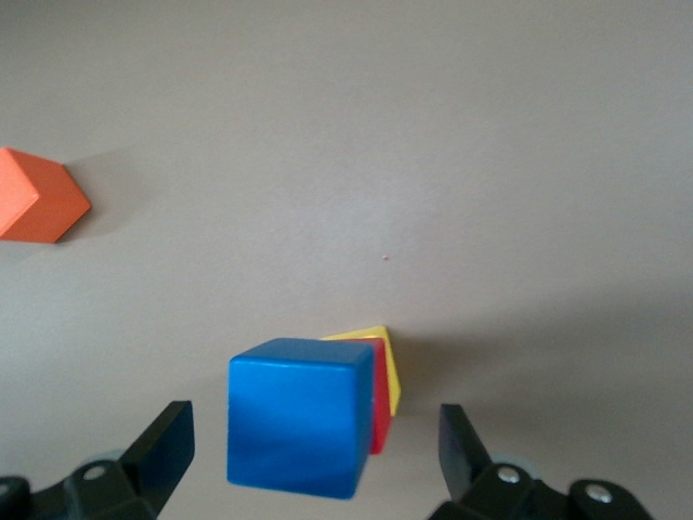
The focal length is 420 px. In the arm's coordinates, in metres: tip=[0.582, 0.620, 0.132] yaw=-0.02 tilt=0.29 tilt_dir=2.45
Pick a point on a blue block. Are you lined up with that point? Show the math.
Blue block: at (298, 416)
Going straight down, the gripper lands at: (321, 414)
Offset right in the picture ~ -0.004 m
Offset up in the picture ~ 0.003 m
Picture right, in the arm's axes = (cos(yaw), sin(yaw)) = (cos(-0.02), sin(-0.02)) = (1.000, -0.020)
Picture up, in the arm's axes = (-sin(yaw), cos(yaw)) = (0.020, 1.000)
Move = offset right * picture right + offset up * picture up = -0.004 * (1.000, -0.020) + 0.003 * (0.020, 1.000) = (-0.004, 0.003) m
Goal = tip + move = (0.582, 0.620) + (-0.004, 0.003) = (0.578, 0.623) m
Distance to move = sqrt((-0.004)**2 + 0.003**2) = 0.005 m
Lined up (within 0.02 m)? 0.005 < 0.02, so yes
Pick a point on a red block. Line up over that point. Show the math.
Red block: at (379, 395)
Going straight down, the gripper lands at: (321, 414)
Offset right in the picture ~ 0.017 m
Offset up in the picture ~ -0.002 m
Picture right, in the arm's axes = (cos(yaw), sin(yaw)) = (cos(-0.02), sin(-0.02)) = (1.000, -0.020)
Picture up, in the arm's axes = (-sin(yaw), cos(yaw)) = (0.020, 1.000)
Move = offset right * picture right + offset up * picture up = 0.017 * (1.000, -0.020) + (-0.002) * (0.020, 1.000) = (0.017, -0.002) m
Goal = tip + move = (0.582, 0.620) + (0.017, -0.002) = (0.599, 0.618) m
Distance to move = sqrt(0.017**2 + (-0.002)**2) = 0.017 m
Lined up already (within 0.02 m)? 0.017 < 0.02, so yes
